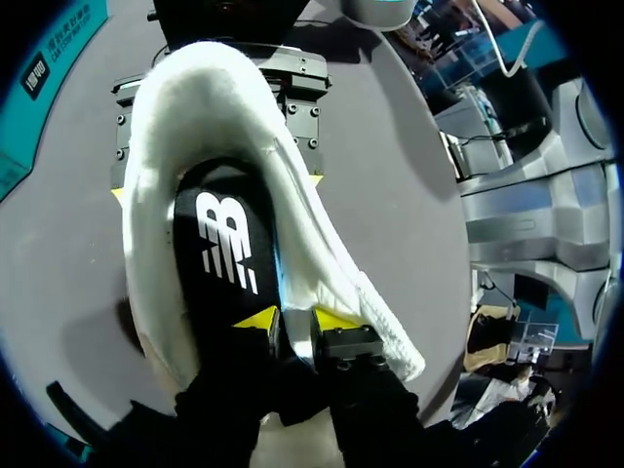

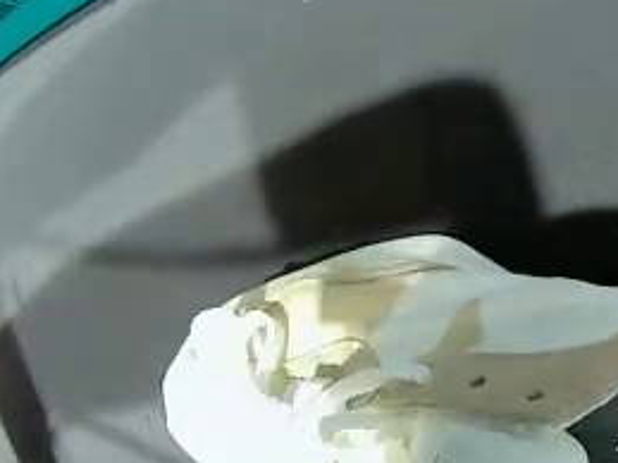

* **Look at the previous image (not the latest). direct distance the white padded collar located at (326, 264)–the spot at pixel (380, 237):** 12.8 centimeters
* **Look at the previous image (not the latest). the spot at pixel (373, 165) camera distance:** 20.8 centimeters
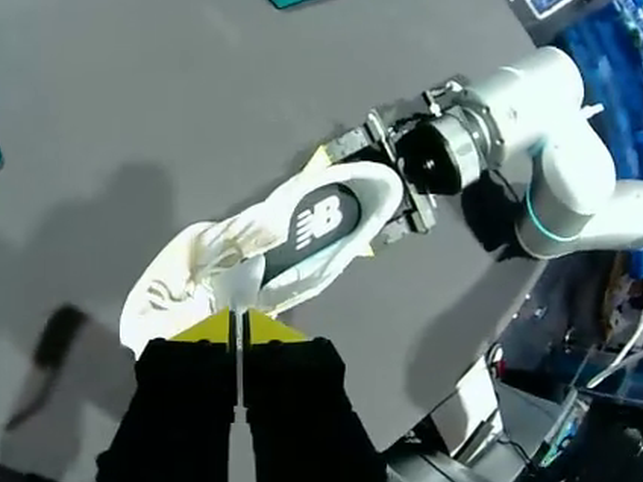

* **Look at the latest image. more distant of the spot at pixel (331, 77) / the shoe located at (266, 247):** the spot at pixel (331, 77)
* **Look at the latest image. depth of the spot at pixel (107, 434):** 27.7 centimeters
